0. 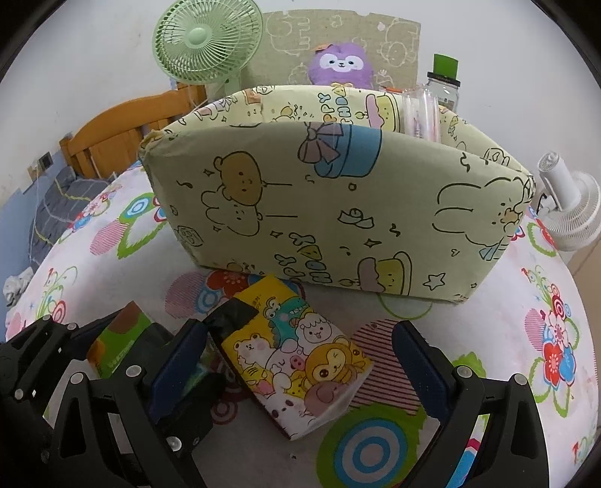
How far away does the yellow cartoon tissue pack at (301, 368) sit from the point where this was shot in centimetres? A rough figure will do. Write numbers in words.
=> nine centimetres
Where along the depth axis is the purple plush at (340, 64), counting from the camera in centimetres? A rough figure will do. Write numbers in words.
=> thirty-four centimetres
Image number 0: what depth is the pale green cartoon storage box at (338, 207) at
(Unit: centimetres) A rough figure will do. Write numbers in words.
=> nine centimetres
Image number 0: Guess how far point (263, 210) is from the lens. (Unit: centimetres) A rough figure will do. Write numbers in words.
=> ten centimetres
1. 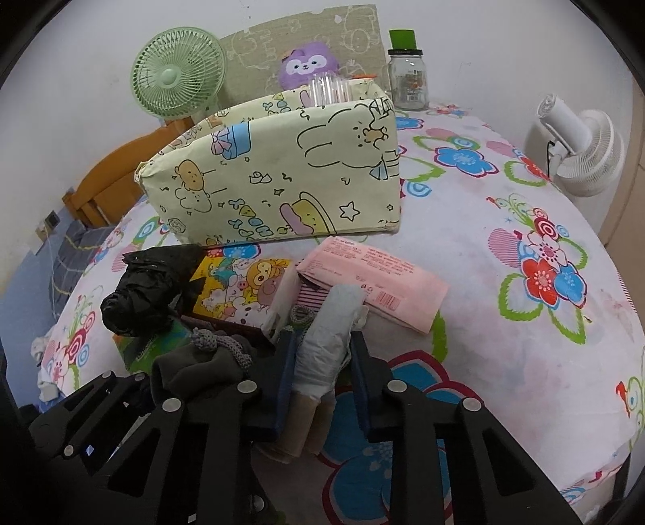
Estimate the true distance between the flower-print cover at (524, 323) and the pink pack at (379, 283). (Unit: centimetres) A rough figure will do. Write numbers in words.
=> ten centimetres
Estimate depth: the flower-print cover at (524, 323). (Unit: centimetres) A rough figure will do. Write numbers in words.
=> eleven centimetres
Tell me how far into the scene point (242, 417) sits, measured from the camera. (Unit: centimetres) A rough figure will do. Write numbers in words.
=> six centimetres
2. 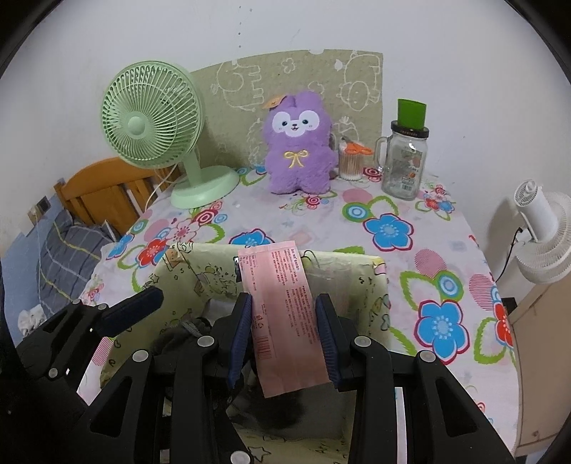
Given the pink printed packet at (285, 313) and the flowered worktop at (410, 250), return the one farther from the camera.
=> the flowered worktop
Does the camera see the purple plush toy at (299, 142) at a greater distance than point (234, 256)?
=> yes
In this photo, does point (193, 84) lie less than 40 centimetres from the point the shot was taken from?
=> yes
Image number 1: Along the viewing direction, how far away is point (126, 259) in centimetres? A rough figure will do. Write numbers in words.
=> fourteen centimetres
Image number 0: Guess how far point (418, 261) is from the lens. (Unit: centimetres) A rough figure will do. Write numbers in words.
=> eleven centimetres
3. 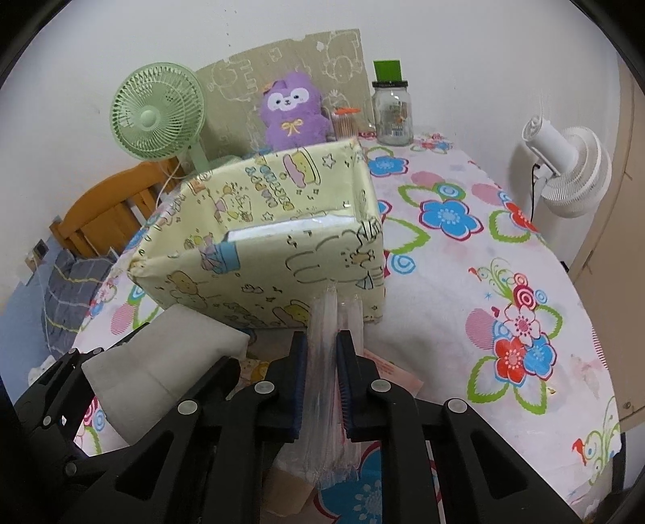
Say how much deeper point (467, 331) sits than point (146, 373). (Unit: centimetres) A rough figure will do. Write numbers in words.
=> eight centimetres
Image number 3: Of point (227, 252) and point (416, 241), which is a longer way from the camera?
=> point (416, 241)
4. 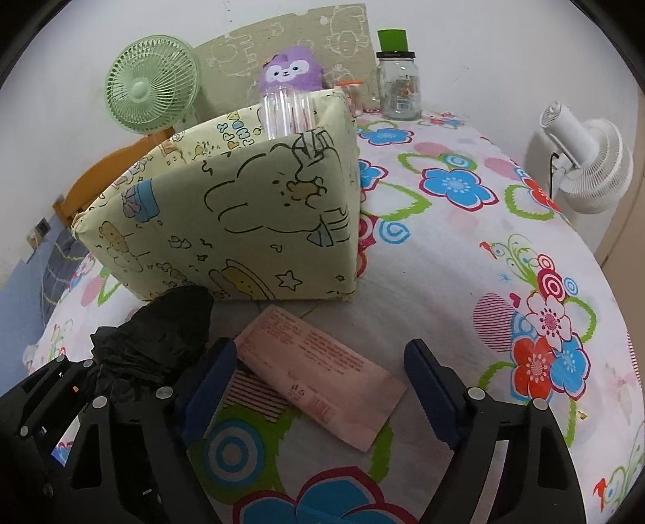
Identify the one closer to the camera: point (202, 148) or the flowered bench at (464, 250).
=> the flowered bench at (464, 250)
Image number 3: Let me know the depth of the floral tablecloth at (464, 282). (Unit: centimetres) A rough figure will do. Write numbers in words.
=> twenty centimetres
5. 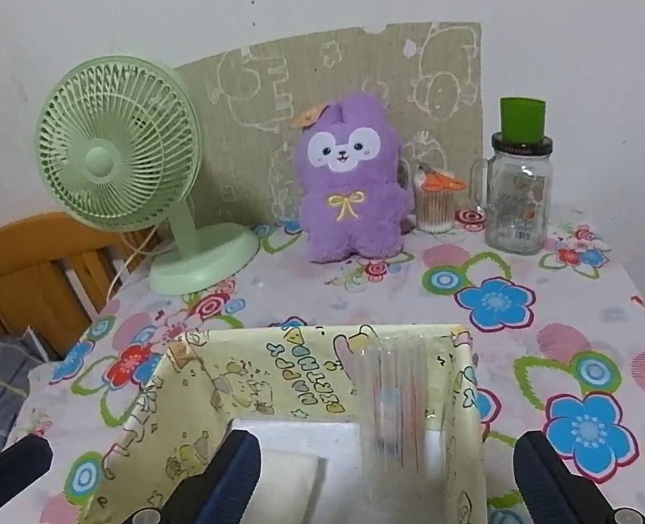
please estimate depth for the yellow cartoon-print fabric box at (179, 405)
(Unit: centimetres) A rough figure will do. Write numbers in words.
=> twenty-five centimetres
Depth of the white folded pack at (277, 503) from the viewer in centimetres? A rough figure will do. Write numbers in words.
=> twenty-one centimetres
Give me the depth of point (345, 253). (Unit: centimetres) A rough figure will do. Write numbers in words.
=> fifty centimetres
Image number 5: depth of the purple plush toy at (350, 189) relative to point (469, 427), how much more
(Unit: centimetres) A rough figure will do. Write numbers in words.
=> thirty-one centimetres
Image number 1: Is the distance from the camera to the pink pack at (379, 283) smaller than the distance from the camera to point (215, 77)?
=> yes
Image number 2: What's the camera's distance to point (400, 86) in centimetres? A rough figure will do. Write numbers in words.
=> thirty-three centimetres
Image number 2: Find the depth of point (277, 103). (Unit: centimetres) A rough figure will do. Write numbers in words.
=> thirty-eight centimetres
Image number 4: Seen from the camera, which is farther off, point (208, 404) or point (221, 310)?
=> point (221, 310)
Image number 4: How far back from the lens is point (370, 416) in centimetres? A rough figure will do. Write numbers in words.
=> ten centimetres
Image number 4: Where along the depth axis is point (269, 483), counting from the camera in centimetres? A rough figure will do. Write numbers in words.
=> nine centimetres
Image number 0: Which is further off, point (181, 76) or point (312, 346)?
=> point (181, 76)
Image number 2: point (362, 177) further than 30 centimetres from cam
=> yes
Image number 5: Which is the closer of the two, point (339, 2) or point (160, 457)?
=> point (160, 457)
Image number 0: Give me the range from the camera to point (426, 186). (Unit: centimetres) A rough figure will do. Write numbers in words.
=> seven centimetres
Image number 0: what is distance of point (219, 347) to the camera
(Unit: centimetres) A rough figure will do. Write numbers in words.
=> ten centimetres
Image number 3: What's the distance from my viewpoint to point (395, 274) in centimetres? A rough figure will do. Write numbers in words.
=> twenty-two centimetres
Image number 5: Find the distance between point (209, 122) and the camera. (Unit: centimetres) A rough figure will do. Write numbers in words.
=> fifty-nine centimetres
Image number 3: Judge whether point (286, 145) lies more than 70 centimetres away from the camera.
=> no
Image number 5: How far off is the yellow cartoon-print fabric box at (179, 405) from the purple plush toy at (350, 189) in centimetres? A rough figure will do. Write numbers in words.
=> thirty-two centimetres
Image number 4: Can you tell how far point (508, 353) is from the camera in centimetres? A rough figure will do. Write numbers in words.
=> ten centimetres
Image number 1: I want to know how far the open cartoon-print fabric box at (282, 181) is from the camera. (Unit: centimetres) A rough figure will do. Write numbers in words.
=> fifteen centimetres
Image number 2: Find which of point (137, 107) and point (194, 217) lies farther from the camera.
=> point (194, 217)
